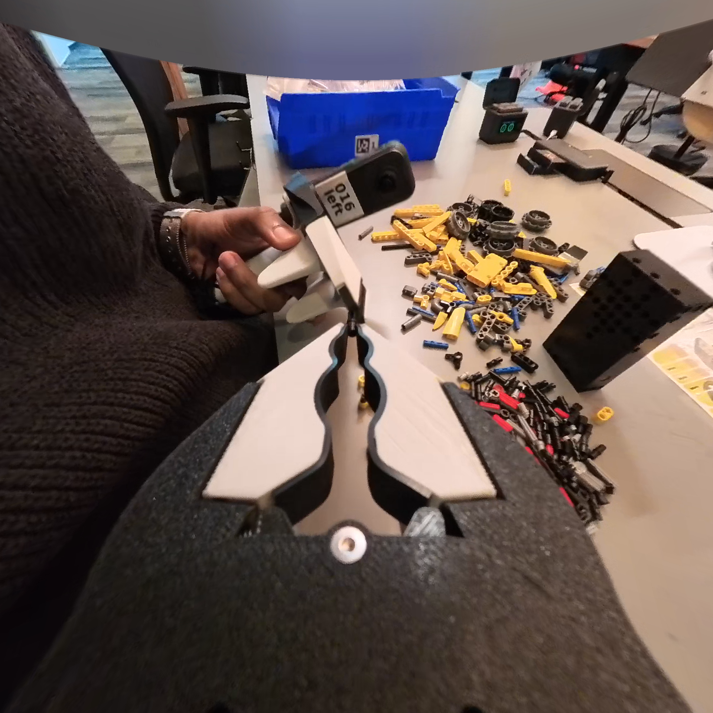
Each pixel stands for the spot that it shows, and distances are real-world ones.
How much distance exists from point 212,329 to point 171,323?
0.087 ft

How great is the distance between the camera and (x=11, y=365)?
126mm

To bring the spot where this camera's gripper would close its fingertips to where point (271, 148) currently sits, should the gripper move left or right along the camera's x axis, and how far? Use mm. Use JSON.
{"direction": "left", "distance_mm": 159}

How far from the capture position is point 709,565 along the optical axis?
0.189 m

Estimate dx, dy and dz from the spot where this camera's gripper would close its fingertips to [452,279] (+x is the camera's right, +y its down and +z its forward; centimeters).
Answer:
(10.9, -7.3, 18.8)

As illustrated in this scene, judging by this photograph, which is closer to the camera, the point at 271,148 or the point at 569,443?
the point at 569,443

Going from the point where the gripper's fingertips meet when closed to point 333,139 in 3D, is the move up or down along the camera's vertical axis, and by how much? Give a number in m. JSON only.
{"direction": "up", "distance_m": 0.336}

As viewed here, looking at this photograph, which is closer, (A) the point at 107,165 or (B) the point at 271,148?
(A) the point at 107,165

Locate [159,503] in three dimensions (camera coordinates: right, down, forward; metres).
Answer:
(-0.041, 0.031, 0.062)

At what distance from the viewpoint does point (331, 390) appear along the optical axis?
4.19 inches

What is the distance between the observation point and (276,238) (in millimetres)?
204

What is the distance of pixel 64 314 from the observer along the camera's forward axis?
15.5 centimetres

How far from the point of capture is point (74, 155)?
0.516ft

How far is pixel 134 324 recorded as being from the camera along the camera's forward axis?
0.598 feet

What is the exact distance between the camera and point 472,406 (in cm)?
8.8

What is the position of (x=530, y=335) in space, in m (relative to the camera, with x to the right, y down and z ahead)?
(0.176, -0.021, 0.301)

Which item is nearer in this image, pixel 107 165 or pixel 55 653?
pixel 55 653

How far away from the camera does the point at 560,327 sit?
0.269m

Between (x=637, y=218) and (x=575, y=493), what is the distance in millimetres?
476

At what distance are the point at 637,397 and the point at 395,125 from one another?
0.503 m

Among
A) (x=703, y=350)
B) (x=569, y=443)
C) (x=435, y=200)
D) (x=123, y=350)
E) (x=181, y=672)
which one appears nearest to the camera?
(x=181, y=672)

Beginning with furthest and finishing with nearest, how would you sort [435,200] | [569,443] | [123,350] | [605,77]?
[605,77], [435,200], [569,443], [123,350]

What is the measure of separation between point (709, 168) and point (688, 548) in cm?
361.2

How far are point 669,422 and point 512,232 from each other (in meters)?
0.243

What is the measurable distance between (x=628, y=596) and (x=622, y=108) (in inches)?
174.93

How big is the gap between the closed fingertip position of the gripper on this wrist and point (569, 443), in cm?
19.0

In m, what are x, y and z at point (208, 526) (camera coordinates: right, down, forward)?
(-0.029, 0.033, 0.058)
